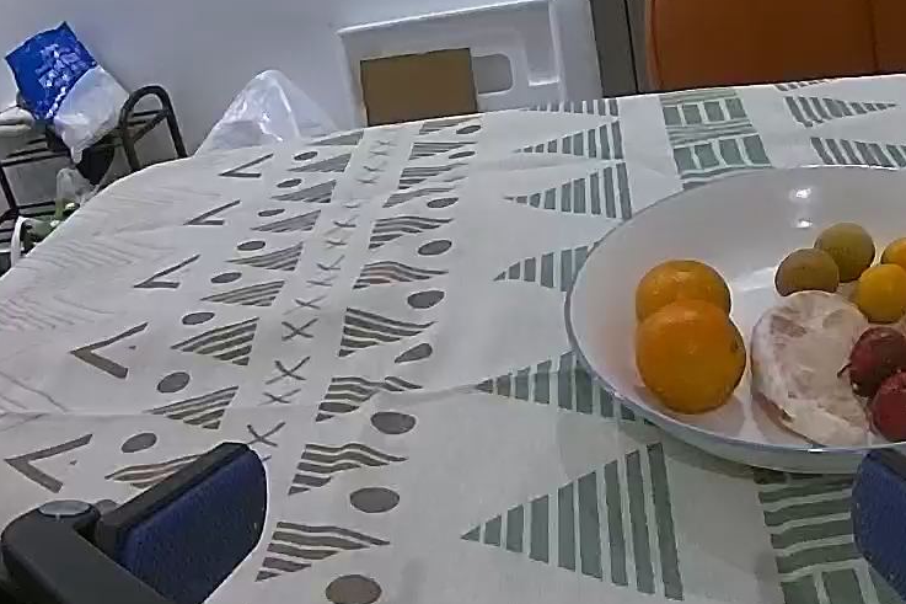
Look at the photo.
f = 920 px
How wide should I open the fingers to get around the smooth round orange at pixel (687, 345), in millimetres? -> 38mm, roughly.
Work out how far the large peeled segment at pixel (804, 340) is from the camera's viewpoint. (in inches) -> About 13.3in from the camera.
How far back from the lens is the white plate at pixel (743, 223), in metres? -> The camera is 0.421m from the white plate at pixel (743, 223).
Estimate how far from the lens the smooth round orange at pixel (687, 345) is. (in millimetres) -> About 324mm.
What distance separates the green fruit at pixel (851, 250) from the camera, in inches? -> The green fruit at pixel (851, 250) sits about 15.3in away.
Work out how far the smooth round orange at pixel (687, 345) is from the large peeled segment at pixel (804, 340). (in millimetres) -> About 50mm apart.
